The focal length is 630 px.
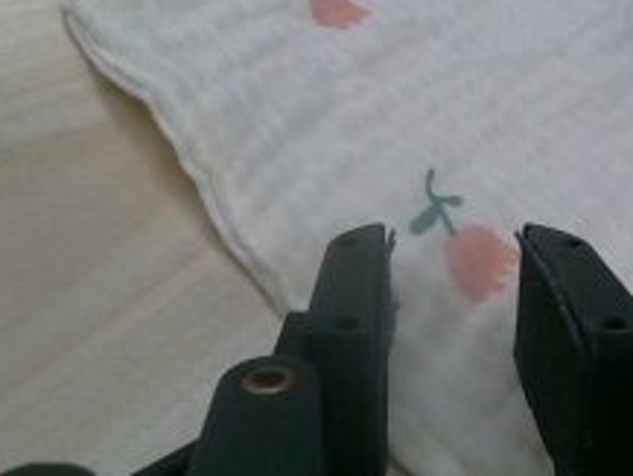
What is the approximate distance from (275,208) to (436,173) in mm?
35

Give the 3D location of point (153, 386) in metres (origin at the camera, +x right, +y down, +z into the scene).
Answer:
(-0.025, 0.023, 0.101)

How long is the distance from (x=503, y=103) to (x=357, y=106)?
0.037 m

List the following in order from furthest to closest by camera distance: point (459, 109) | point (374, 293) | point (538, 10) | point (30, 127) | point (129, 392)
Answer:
point (538, 10), point (459, 109), point (30, 127), point (129, 392), point (374, 293)

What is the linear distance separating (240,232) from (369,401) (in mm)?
55

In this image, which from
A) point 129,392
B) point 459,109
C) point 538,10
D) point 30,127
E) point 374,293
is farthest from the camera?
point 538,10

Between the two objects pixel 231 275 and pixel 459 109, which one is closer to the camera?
pixel 231 275

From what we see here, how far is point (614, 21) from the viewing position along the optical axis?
0.580ft

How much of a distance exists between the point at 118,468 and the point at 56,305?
2.8 cm

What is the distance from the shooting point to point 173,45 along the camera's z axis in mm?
141

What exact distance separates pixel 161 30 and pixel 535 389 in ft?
0.357

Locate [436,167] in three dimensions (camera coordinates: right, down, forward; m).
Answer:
(0.026, -0.015, 0.133)

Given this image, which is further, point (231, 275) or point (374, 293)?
point (231, 275)

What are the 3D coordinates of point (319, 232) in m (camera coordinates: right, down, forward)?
(0.001, -0.001, 0.119)

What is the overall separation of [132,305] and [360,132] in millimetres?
59

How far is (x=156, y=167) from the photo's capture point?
0.123 meters

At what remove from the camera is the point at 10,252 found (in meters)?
0.109

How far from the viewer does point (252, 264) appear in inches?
4.48

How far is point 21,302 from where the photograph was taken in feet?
0.344

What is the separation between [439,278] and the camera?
102 millimetres

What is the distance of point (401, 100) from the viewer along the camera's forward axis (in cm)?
14.3

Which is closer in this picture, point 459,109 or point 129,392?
point 129,392

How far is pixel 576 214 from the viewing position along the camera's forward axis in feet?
0.432
